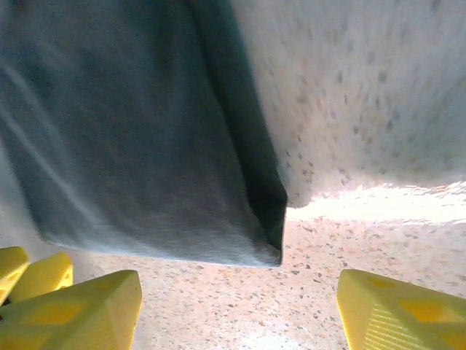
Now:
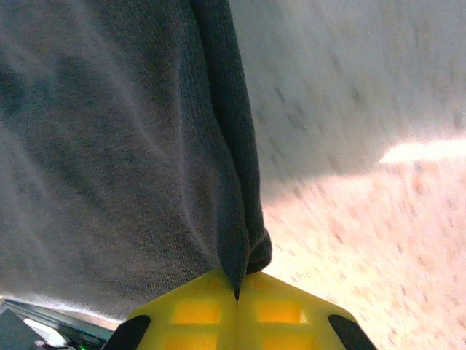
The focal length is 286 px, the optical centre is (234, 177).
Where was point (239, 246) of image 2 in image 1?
moved
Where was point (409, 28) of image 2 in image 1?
[385, 260]
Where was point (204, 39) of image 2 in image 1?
moved
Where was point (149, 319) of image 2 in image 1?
on the gripper
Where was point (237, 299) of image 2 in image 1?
on the gripper
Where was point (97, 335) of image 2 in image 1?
out of view
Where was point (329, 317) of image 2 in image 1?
on the gripper
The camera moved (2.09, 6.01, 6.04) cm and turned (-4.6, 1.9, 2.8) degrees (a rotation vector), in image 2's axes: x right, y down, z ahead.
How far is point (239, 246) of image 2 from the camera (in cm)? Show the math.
In image 1: it moved, so can't triangulate
Depth ≈ 9.1 cm
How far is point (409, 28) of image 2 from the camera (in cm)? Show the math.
In image 1: (385, 260)
Lens distortion: small
Without the rotation = (385, 260) rotated by (4.6, -1.9, -2.8) degrees = (374, 228)
Shift in y = 228 - 28 = 200 px
Pixels from centre = 228 - 177 = 51 px
Depth = (focal length · move down - pixels from centre · move ahead) / shift = (286 · 6.01 - 51 · 6.04) / 200 = (1718.86 - 308.04) / 200 = 1410.82 / 200 = 7.1 cm
